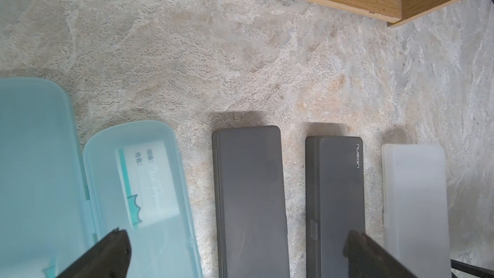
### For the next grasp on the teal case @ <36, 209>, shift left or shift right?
Left

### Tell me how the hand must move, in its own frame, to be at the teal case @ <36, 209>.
0.145 m left, then 0.050 m down, then 0.056 m forward

